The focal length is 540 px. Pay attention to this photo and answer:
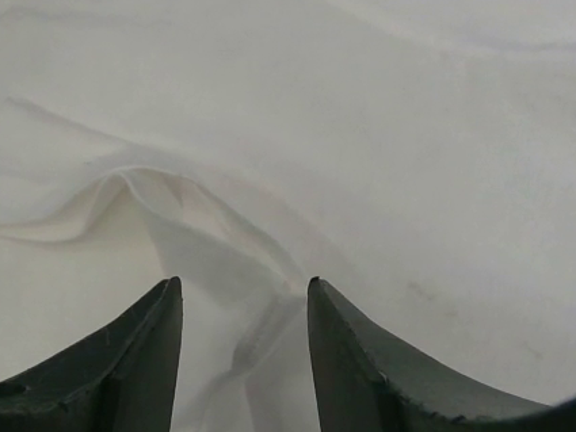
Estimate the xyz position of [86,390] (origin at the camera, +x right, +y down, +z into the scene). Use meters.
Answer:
(-0.028, 0.024, 0.071)

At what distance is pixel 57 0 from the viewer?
25.8 centimetres

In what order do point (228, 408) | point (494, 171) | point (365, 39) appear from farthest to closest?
point (365, 39) → point (494, 171) → point (228, 408)

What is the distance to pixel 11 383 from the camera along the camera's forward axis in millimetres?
73

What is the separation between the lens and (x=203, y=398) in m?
0.197

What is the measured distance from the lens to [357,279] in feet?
0.694

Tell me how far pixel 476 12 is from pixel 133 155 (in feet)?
0.533

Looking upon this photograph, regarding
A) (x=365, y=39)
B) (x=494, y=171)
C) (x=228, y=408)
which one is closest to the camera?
(x=228, y=408)

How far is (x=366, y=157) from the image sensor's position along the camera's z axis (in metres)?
0.225

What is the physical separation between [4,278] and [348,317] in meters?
0.170

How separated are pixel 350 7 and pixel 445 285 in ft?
0.429

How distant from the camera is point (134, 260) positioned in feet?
0.719

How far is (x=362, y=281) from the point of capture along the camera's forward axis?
21.1cm

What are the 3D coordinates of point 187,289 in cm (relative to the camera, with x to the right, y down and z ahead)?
(-4.0, 2.9, 20.9)

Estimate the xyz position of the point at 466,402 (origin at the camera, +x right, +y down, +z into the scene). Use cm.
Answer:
(2.3, 2.4, 6.9)

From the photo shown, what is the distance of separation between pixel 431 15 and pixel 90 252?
18.1 centimetres

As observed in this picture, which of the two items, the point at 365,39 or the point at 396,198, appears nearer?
the point at 396,198

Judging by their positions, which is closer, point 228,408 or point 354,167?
point 228,408

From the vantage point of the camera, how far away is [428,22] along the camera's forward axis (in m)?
0.241

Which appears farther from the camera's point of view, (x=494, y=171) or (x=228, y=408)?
(x=494, y=171)

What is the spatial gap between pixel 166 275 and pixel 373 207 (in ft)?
0.291

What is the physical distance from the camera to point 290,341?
0.667 ft

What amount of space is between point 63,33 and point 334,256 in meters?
0.170
